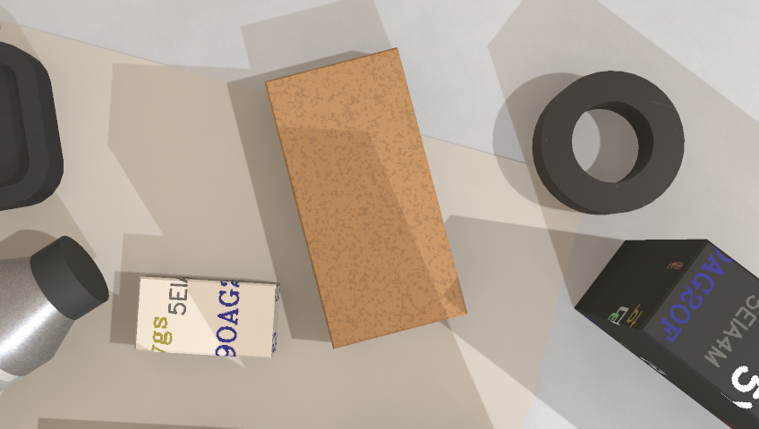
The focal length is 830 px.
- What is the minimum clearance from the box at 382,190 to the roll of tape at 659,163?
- 4.4 cm
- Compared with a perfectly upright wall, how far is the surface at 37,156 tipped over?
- 90 degrees
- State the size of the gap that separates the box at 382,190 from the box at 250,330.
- 1.6 cm
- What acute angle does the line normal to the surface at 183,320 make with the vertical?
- 0 degrees
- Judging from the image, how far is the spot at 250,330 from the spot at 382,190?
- 7.5 cm
